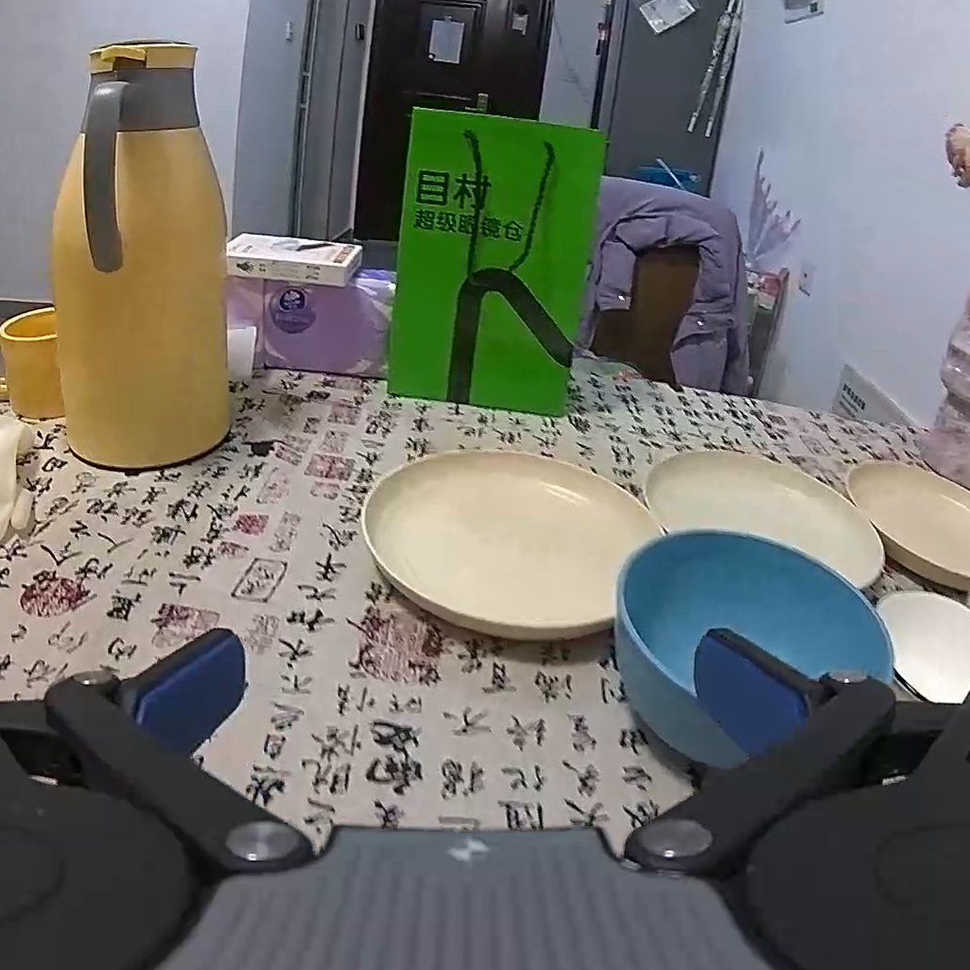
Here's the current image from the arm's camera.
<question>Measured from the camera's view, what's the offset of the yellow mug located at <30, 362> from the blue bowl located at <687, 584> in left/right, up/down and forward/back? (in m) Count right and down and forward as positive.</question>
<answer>[-0.509, -0.157, 0.145]</answer>
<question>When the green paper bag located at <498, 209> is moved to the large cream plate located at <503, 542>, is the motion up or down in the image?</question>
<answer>down</answer>
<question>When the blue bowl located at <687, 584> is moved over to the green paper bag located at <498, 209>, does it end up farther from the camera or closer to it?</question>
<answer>farther</answer>
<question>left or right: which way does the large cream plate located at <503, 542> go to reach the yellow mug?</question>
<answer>left</answer>
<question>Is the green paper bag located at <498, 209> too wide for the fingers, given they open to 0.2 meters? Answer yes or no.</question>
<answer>no</answer>
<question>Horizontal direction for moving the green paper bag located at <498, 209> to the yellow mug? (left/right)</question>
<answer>left</answer>
